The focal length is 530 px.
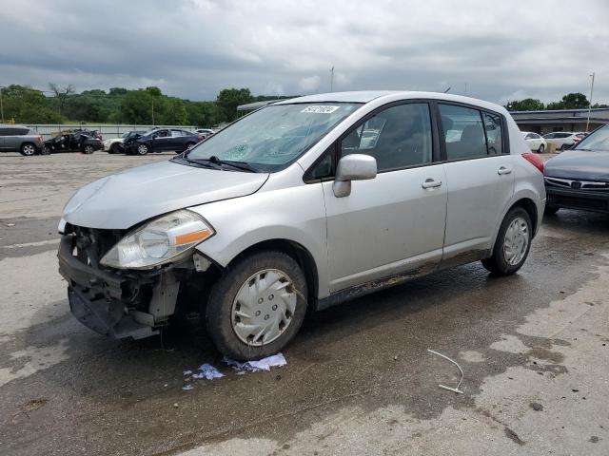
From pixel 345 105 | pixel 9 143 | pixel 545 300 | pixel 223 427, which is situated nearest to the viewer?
pixel 223 427

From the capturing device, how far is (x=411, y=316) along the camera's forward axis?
442cm

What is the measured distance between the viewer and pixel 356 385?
3254mm

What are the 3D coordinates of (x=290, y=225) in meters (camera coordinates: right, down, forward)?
(-0.09, -0.02, 3.42)

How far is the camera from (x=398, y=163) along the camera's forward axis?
418 cm

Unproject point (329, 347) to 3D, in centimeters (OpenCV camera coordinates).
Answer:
(18, 86, 380)

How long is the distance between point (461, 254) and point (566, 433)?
2.16 meters

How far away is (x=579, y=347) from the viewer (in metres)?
3.86

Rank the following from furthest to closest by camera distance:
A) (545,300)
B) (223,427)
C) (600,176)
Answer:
(600,176) > (545,300) > (223,427)

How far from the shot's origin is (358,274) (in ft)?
12.9

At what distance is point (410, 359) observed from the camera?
11.9 feet

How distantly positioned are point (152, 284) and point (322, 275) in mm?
1166

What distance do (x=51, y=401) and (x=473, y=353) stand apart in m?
2.72

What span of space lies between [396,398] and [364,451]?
56 centimetres

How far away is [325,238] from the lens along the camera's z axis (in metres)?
3.63

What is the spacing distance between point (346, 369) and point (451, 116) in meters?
2.49

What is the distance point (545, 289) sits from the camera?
17.1 feet

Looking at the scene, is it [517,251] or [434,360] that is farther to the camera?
[517,251]

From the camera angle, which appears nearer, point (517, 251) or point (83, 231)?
point (83, 231)

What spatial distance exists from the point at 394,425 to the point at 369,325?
4.69ft

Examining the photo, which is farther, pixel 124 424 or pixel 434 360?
pixel 434 360

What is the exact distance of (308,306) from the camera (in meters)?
3.80

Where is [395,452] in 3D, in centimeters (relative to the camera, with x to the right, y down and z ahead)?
(44, 110, 260)
